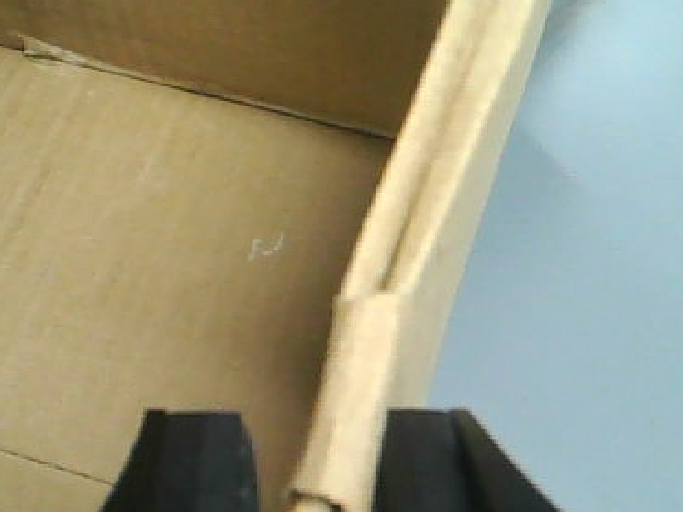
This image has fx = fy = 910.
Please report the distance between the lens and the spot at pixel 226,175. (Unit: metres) Around 0.325 m.
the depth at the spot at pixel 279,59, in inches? 12.0 in, roughly.
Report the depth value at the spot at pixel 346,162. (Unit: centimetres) The depth is 32.9 cm.
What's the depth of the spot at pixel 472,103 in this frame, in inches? About 4.6 in from the camera.
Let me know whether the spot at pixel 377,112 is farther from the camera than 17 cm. yep
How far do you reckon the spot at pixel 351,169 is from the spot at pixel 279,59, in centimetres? Close to 4.9 cm.
